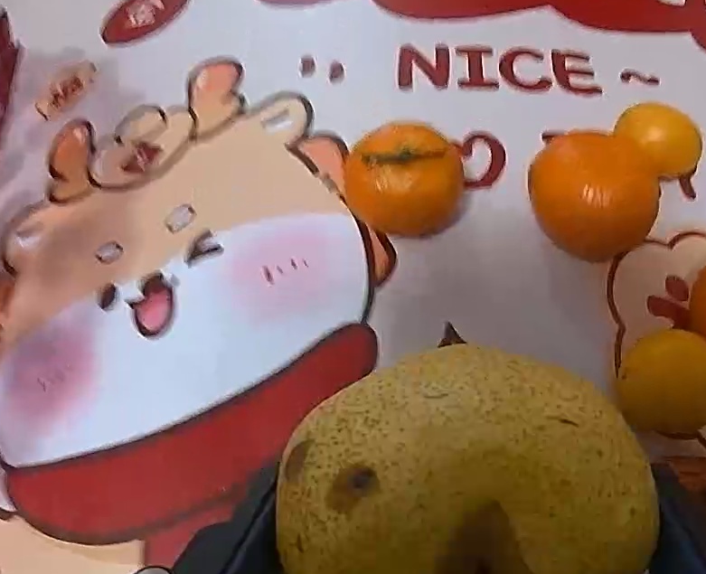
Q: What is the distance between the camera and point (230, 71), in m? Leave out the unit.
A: 0.247
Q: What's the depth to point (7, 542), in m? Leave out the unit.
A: 0.157
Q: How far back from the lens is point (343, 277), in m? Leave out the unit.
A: 0.190
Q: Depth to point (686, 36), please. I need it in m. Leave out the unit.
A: 0.244
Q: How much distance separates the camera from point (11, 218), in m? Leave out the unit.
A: 0.222
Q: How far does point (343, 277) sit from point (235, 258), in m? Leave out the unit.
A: 0.041
